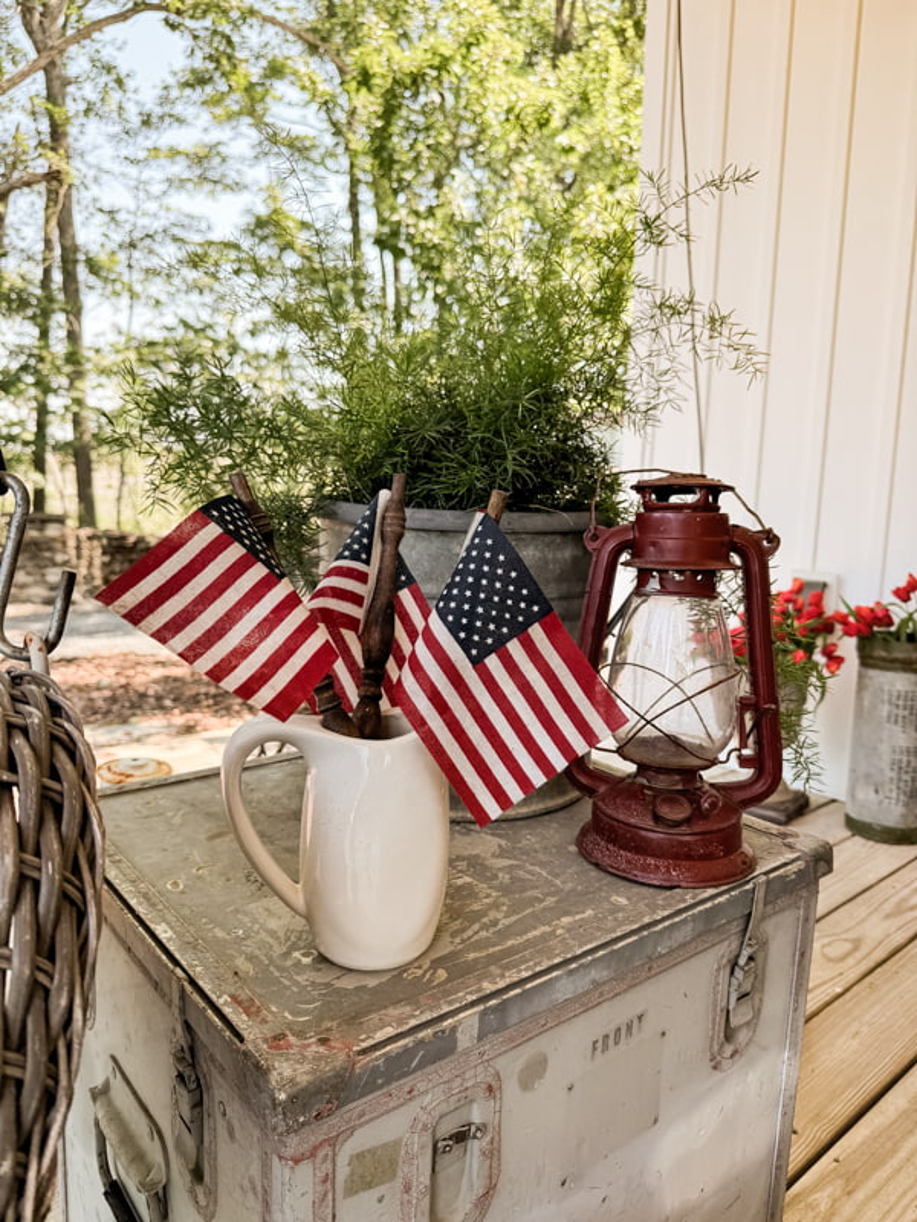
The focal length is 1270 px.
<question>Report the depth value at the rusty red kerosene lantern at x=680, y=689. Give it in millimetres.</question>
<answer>~950 mm.</answer>
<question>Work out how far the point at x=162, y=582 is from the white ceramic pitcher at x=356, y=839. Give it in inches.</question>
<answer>~7.9 in.</answer>
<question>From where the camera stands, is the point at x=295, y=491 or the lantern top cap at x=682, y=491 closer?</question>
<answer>The lantern top cap at x=682, y=491.</answer>
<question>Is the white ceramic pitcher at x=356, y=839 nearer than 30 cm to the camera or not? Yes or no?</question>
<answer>No.</answer>
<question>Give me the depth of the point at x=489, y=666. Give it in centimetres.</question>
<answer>~82.3 cm.</answer>
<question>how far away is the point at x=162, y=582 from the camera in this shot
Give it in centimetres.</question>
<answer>~80.0 cm.</answer>
